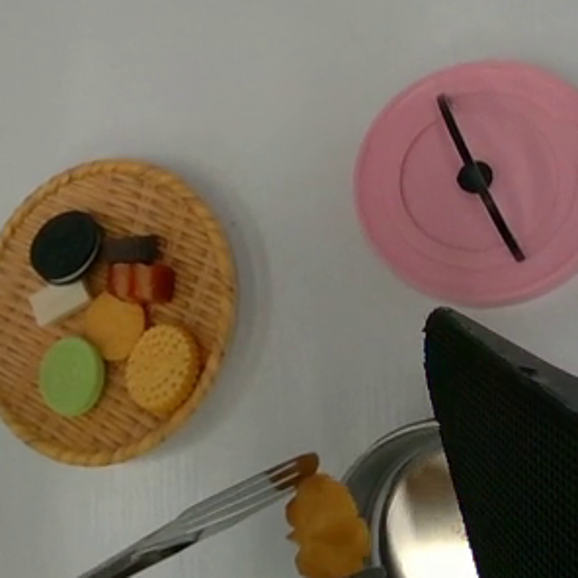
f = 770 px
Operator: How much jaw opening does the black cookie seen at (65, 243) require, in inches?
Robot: 1.8
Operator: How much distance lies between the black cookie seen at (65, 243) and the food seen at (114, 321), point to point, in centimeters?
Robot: 5.5
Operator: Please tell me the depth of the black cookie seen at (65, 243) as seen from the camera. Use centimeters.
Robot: 45.6
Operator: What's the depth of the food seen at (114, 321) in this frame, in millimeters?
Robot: 445
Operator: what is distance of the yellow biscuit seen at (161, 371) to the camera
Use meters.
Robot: 0.410
